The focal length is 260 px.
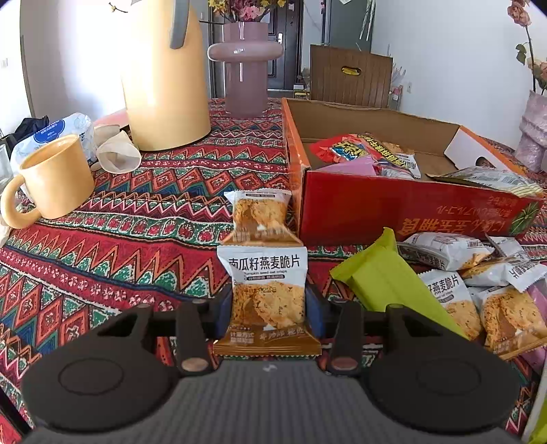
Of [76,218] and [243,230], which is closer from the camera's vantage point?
[243,230]

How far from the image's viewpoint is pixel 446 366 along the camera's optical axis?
0.048 m

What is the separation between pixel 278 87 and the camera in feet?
13.558

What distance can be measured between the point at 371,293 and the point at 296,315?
58mm

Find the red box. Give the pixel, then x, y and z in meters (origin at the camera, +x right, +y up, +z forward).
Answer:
(403, 211), at (0.105, 0.013, 0.183)

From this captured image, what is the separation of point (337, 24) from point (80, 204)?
311.3 centimetres

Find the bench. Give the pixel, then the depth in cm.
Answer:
(136, 218), 23.3 cm

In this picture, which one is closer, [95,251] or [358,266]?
[358,266]

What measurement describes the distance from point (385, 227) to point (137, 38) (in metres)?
0.381

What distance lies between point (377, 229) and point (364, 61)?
113.8 centimetres

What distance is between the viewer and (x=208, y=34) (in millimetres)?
2550

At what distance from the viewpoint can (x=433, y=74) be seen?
1.166 meters

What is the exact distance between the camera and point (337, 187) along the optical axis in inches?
6.63

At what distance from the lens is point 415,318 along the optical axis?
0.079 metres

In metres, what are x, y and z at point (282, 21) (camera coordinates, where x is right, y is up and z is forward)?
(0.207, 3.628, 3.389)

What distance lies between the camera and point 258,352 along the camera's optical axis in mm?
121

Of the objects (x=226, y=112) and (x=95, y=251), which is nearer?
(x=95, y=251)

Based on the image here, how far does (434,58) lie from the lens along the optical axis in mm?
1102

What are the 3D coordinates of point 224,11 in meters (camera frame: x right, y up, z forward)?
(-0.086, 0.398, 0.338)
